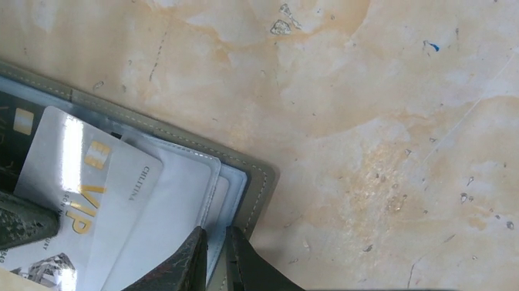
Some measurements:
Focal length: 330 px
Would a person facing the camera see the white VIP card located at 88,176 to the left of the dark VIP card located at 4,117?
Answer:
yes
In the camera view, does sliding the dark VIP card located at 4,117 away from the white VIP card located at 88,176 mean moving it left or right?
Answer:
left
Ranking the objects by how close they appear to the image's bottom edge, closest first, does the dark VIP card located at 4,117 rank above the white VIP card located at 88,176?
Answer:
no
